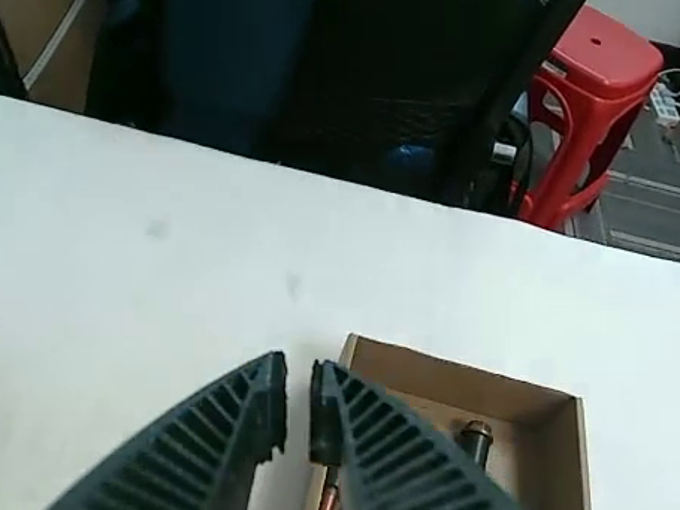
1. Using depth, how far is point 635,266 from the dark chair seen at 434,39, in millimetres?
Approximately 301 mm
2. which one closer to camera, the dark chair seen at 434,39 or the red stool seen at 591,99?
The dark chair
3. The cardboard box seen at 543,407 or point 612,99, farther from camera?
Point 612,99
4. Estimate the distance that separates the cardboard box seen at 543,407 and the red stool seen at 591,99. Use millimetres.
Approximately 994 mm
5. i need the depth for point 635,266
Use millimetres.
Approximately 554 mm
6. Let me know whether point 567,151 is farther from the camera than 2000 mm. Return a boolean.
False
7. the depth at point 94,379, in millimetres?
Approximately 412 mm
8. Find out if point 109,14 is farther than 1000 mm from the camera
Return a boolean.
False
